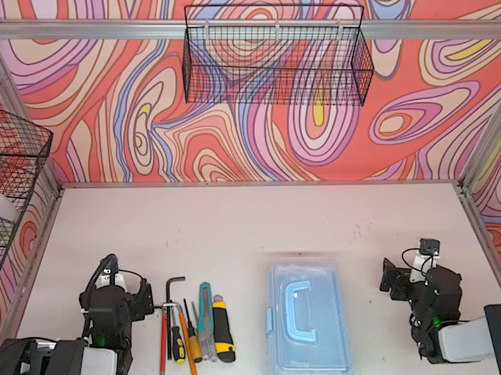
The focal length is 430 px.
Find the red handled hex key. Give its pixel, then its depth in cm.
(163, 328), 93.9 cm
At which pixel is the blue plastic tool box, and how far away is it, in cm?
(308, 335), 81.1 cm
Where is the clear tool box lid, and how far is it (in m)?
(307, 329), 0.815 m
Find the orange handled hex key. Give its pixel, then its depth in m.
(180, 312), 0.972 m
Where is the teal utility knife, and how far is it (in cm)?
(206, 299), 98.4 cm
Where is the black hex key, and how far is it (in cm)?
(169, 281), 102.5 cm
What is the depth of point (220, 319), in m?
0.957
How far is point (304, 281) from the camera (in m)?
0.887
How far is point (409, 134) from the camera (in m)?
1.175
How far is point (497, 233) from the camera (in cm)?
114.8
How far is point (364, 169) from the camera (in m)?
1.263
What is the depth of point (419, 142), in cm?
118.8
